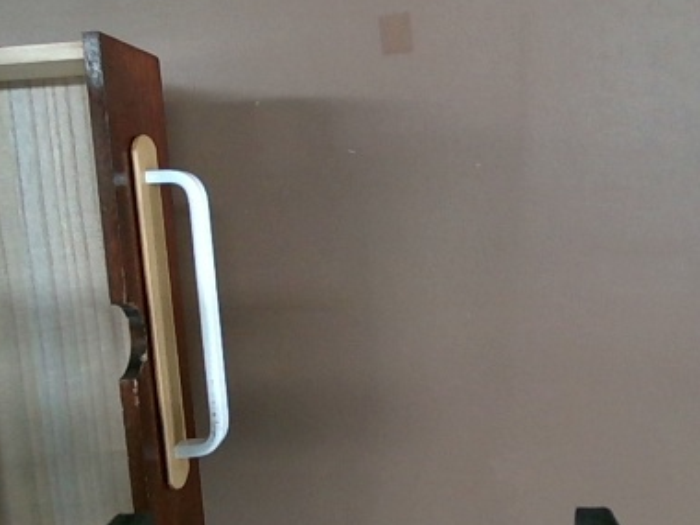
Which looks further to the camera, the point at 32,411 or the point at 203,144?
the point at 203,144

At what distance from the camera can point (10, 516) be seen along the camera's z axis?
46.2cm

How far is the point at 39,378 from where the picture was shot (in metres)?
0.447

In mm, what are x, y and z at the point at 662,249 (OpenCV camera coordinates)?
(236, -10, 521)

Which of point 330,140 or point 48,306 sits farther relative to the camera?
point 330,140

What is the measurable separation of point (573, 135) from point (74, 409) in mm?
387

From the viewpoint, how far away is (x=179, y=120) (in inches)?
22.10

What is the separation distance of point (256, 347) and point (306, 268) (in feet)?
0.251

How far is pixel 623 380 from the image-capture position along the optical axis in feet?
1.770

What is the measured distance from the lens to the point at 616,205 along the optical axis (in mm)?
521

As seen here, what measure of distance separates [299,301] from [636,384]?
27.1 centimetres

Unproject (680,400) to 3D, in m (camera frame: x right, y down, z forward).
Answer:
(0.257, 0.108, 0.535)

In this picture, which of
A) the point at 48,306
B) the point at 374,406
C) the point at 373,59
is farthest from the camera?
the point at 374,406

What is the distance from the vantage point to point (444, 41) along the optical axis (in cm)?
52.3

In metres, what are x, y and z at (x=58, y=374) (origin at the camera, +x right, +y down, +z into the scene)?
(-0.175, 0.068, 0.446)

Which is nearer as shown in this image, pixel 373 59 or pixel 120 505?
pixel 120 505

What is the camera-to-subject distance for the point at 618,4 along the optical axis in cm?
50.1

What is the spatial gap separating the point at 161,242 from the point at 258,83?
0.183 m

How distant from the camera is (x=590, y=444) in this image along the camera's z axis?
1.807 ft

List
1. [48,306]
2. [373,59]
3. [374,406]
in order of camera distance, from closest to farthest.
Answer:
[48,306], [373,59], [374,406]

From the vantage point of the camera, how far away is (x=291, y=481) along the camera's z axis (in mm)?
592

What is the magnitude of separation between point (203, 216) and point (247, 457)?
0.857ft
